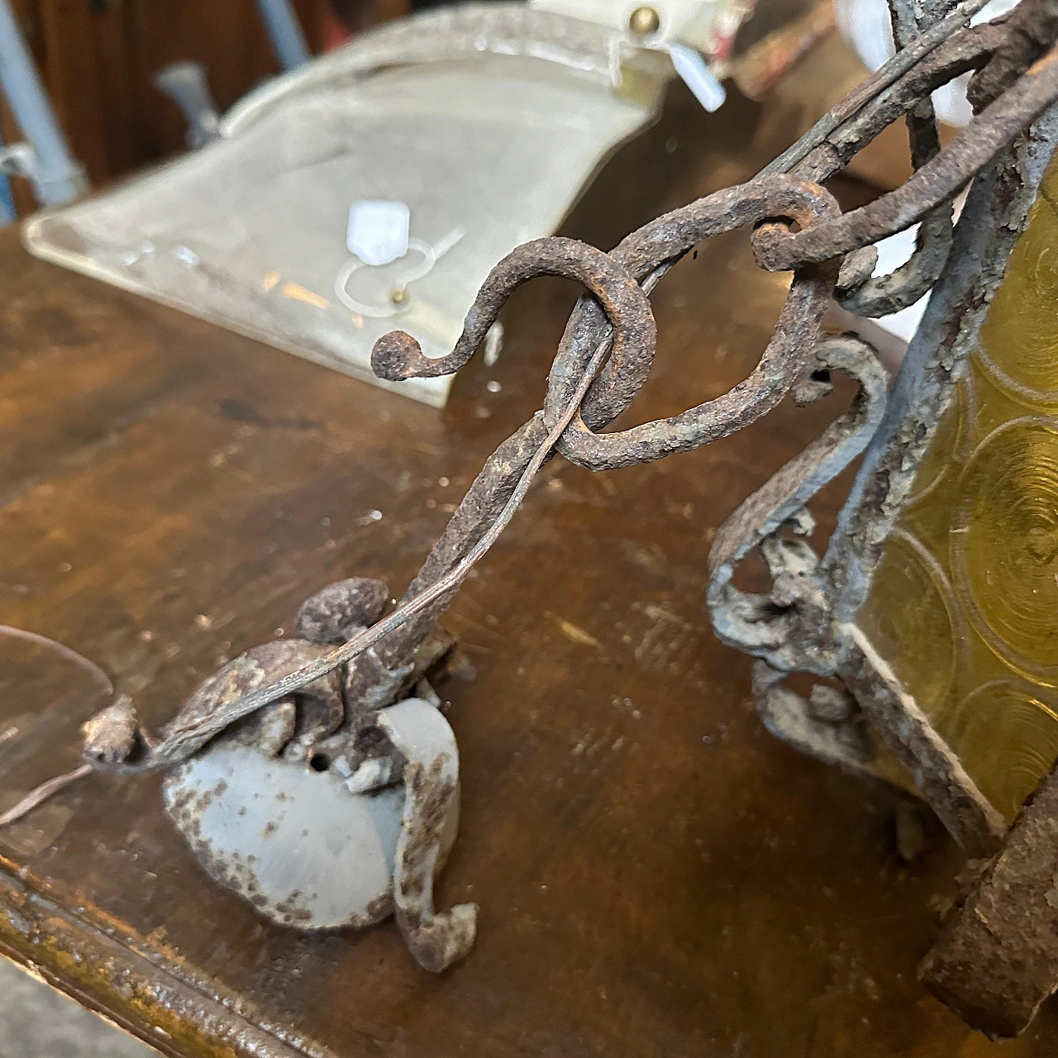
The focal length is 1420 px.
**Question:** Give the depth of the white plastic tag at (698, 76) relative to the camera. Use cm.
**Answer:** 55.9 cm

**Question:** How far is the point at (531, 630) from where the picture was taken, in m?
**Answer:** 0.431 m

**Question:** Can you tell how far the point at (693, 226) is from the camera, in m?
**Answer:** 0.297 m

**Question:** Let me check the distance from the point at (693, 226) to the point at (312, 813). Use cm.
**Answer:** 16.7 cm

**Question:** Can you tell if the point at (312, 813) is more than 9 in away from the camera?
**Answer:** yes

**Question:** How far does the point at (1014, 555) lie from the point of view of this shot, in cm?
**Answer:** 33.1 cm

